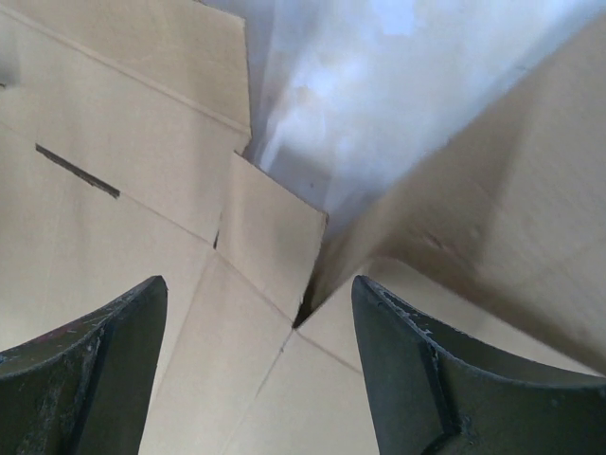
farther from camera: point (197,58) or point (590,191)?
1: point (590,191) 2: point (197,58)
2
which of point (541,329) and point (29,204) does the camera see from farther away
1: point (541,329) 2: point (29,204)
2
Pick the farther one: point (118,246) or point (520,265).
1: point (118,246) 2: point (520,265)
1
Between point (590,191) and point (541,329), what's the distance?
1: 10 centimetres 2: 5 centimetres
2
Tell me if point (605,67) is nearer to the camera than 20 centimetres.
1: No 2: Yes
2
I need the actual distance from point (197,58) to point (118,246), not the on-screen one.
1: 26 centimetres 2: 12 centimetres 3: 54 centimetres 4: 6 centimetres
2
